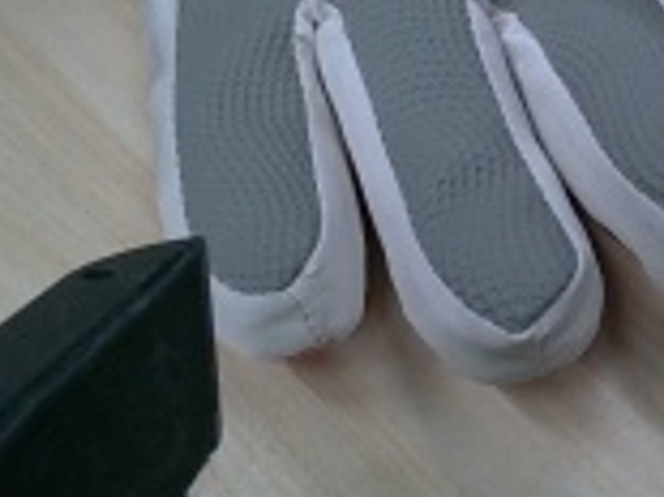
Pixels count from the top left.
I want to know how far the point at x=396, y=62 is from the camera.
13.5 cm

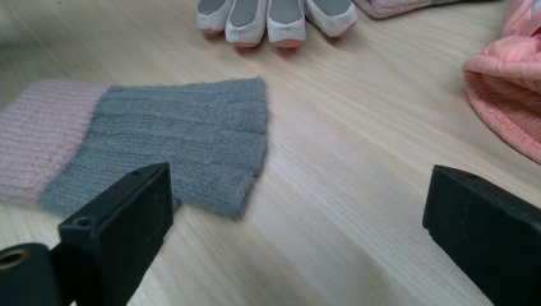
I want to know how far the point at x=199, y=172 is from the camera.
14.6 cm

